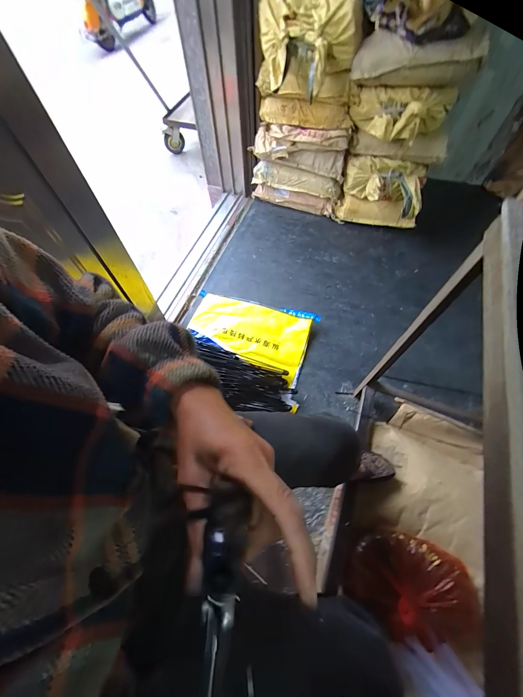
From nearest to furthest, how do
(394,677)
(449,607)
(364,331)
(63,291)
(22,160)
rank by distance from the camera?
(63,291) → (394,677) → (22,160) → (449,607) → (364,331)

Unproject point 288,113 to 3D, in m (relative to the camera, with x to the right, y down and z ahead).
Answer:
(0.127, -1.091, 1.301)

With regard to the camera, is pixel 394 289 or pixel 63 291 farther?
pixel 394 289

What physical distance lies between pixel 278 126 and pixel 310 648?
1.750 meters

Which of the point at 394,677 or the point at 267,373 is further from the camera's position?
the point at 267,373

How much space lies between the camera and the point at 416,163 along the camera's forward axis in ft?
4.339

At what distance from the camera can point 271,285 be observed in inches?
55.42

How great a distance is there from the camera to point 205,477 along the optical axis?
6.89 inches

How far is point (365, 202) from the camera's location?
148.8 centimetres

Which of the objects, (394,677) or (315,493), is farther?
(315,493)

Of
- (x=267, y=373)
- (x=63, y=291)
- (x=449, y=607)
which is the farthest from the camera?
(x=267, y=373)

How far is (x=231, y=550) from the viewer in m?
0.164

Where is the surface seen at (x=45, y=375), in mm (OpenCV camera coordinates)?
(-136, 17, 176)

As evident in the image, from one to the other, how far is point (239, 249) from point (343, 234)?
0.577 m

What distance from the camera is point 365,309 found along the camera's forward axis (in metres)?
1.328

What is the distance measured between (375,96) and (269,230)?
0.731m

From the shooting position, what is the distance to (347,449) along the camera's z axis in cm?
43.9

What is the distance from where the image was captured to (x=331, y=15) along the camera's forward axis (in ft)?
3.123

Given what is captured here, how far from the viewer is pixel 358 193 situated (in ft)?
4.798

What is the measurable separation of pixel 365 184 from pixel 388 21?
22.34 inches

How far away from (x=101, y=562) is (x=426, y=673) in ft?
2.663

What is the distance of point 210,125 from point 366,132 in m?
0.786

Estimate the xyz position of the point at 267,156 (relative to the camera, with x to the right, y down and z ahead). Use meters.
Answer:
(0.034, -0.995, 1.451)
